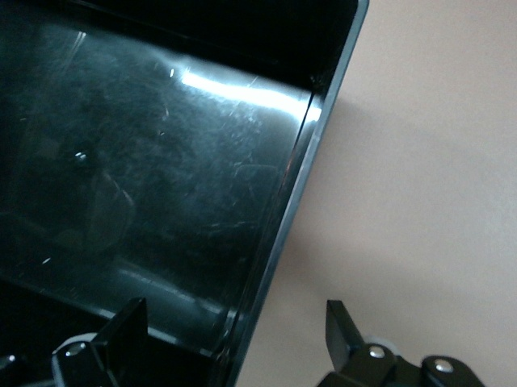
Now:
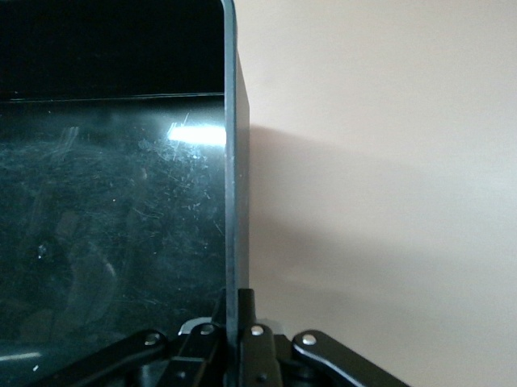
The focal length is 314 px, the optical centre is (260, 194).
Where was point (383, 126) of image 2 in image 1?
out of view
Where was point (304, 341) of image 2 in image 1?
on the gripper
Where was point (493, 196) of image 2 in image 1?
out of view
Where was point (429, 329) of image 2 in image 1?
out of view
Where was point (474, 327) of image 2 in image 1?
out of view
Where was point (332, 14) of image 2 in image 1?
out of view
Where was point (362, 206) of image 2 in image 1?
out of view
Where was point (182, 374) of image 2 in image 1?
on the gripper
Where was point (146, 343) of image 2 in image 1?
on the gripper
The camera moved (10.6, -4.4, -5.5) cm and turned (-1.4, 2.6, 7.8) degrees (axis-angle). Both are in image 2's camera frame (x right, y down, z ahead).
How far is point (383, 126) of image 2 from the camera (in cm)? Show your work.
Match in image 1: out of view, so can't triangulate
Estimated depth ≈ 26.4 cm
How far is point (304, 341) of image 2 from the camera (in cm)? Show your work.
Match in image 1: it moves with the camera, so can't triangulate
Estimated depth ≈ 10.9 cm
